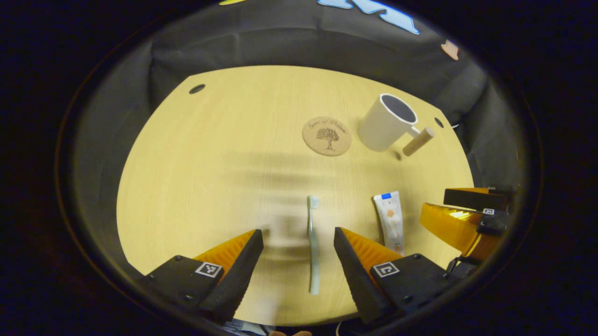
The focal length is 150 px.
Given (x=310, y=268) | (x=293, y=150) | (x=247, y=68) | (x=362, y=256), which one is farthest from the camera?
(x=247, y=68)

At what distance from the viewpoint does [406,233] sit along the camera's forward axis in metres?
0.20

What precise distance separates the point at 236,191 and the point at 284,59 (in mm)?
488

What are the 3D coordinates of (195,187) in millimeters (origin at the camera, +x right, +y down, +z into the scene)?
(-166, 26, 197)

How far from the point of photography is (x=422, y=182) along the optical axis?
24.5 centimetres

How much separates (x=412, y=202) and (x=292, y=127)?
28.4 centimetres

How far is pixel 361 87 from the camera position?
0.35 m

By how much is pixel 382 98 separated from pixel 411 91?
40.9cm

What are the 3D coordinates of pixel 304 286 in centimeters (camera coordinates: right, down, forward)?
(0.8, 18.7, 15.9)

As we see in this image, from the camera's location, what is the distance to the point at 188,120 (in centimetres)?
25.1

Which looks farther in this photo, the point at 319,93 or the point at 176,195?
the point at 319,93

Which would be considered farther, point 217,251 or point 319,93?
point 319,93

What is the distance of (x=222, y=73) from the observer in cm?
34.2

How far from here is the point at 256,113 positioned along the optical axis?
10.45 inches

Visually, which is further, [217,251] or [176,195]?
[176,195]

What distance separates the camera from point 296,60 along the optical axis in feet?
1.19

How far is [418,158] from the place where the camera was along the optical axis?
26.8cm

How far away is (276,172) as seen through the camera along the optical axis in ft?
0.73

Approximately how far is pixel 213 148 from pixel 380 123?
0.28 metres

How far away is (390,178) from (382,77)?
16.86 inches

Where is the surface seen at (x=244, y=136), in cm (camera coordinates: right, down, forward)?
(-9.6, -7.4, 24.1)

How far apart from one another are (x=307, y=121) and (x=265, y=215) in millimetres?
203

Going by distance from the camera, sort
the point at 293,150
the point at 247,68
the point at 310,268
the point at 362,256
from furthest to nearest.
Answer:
the point at 247,68, the point at 293,150, the point at 310,268, the point at 362,256
